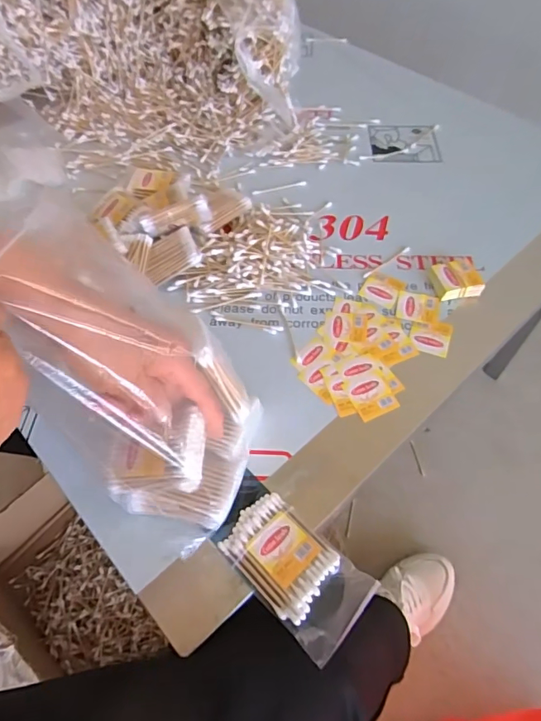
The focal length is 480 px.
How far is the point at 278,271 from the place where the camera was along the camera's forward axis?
1.685 ft

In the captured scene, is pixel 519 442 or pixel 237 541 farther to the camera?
pixel 519 442

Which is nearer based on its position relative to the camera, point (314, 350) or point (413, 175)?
point (314, 350)

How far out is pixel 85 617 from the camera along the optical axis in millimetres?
687

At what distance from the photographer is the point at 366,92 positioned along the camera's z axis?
2.564 ft

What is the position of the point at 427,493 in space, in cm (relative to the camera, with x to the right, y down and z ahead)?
(28.3, 24.0, 86.5)

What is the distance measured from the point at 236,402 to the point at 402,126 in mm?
545

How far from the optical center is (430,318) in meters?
0.496

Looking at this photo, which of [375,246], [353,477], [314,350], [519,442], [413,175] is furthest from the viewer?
[519,442]

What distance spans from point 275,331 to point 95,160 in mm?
377

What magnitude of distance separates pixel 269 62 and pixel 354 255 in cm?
30.0

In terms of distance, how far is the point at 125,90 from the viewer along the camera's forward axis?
74.9cm

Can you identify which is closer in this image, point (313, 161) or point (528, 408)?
point (313, 161)

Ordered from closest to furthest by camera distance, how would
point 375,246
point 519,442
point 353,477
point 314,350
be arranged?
point 353,477
point 314,350
point 375,246
point 519,442

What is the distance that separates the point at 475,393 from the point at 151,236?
731 mm

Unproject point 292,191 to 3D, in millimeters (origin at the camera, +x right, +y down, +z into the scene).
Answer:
(28, -216, 612)

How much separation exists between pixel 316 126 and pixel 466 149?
0.213m

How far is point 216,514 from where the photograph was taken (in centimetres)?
35.5

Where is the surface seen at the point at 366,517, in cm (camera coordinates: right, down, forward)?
(17.2, 28.0, 85.5)

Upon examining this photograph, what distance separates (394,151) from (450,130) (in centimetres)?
10.3

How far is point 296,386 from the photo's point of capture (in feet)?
1.498

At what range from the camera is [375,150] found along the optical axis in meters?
0.663

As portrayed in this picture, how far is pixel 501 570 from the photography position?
0.766m
